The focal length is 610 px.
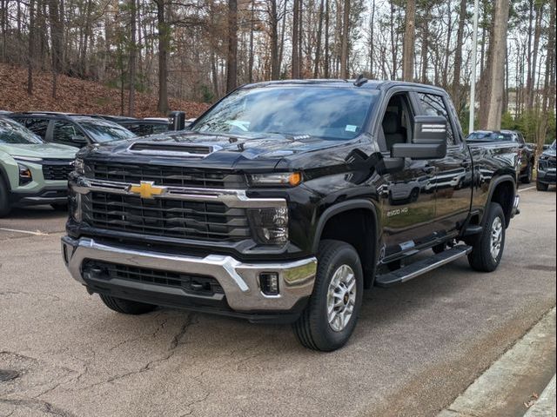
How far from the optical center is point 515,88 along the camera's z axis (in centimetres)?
6253

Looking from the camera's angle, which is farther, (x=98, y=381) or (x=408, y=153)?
(x=408, y=153)

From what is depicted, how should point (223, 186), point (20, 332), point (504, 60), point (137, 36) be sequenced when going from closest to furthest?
point (223, 186) < point (20, 332) < point (504, 60) < point (137, 36)

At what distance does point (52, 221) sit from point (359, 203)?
7.67m

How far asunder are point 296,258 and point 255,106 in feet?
6.84

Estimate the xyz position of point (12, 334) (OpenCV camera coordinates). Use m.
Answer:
(-2.09, 0.99, 4.81)

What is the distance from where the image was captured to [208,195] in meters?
3.97

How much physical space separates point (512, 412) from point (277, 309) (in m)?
1.58

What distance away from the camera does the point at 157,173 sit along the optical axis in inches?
162

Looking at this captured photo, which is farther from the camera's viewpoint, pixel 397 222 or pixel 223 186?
pixel 397 222

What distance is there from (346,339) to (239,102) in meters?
2.49

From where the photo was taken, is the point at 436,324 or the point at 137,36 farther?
the point at 137,36

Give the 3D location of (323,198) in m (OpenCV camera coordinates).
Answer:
(0.31, -0.07, 4.20)

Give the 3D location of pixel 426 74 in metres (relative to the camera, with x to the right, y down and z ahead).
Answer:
(11.59, -10.56, 48.09)

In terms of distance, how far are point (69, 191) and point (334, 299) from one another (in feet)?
7.30

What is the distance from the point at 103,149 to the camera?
14.8 feet

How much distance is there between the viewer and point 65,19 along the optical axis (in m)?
20.8

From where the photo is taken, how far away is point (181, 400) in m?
3.75

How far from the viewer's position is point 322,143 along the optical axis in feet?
15.0

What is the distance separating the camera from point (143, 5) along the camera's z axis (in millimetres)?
25031

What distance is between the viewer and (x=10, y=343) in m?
4.62

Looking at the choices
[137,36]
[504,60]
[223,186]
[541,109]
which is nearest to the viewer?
[223,186]

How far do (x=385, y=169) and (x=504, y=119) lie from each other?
1474 inches
